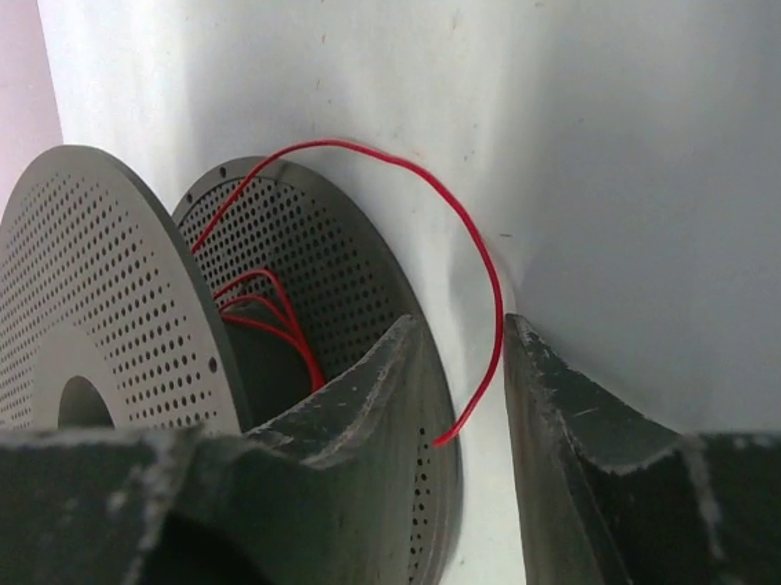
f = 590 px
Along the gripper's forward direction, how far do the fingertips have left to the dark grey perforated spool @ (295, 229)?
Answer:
roughly 2.3 inches
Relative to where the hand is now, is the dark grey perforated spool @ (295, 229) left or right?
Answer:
left
